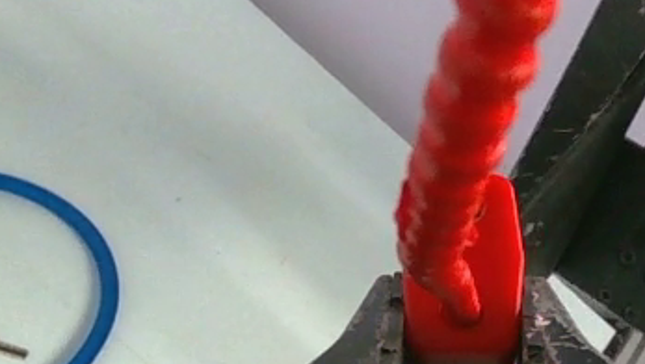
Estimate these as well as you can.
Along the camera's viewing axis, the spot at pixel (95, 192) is 66.5 centimeters out.
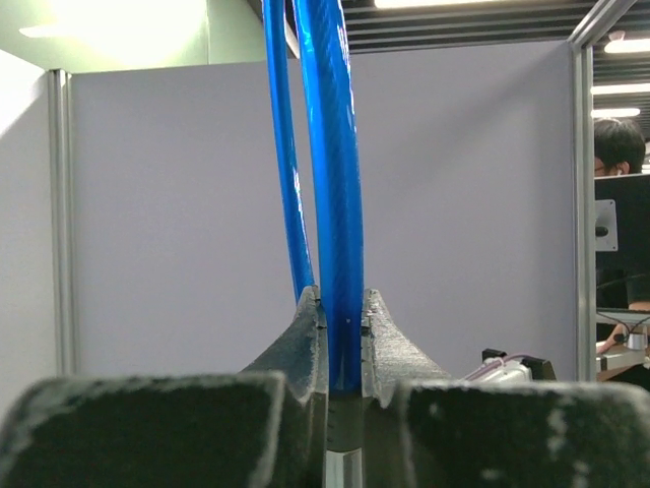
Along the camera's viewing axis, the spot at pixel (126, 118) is 90.7 centimeters out.
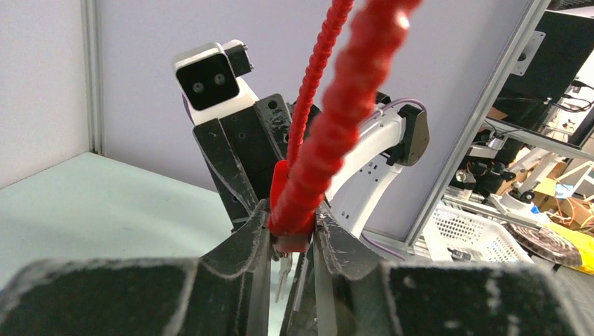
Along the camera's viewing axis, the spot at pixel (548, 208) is 332.2 centimeters out.
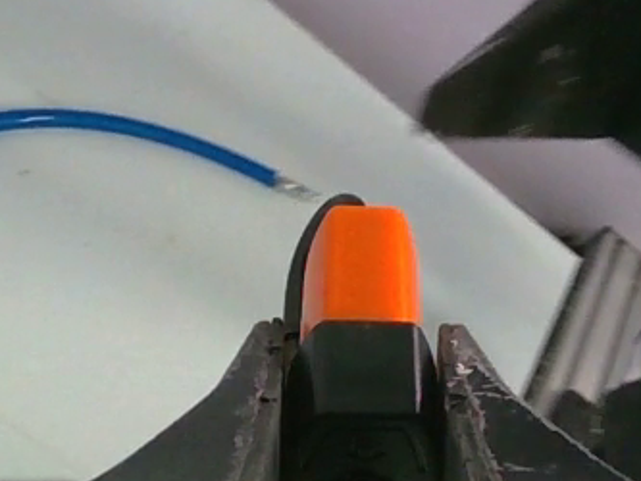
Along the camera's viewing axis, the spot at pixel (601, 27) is 22.8 centimeters out.
